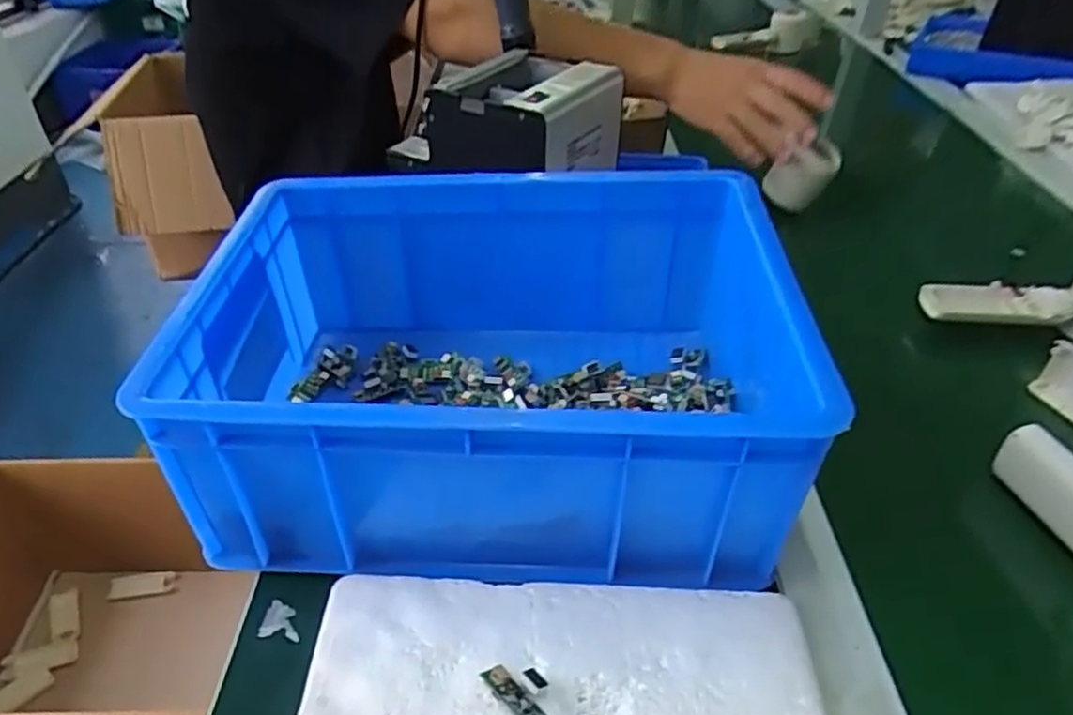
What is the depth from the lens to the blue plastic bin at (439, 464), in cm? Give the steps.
Edges: (116, 407), (855, 407)
Physical size across the line of sight ≈ 46.5 cm
Size in pixels = 855 − 116 = 739 px
Focal length ≈ 720 px
Depth = focal length × physical size ÷ size in pixels = 720 × 46.5 ÷ 739 = 45.3 cm
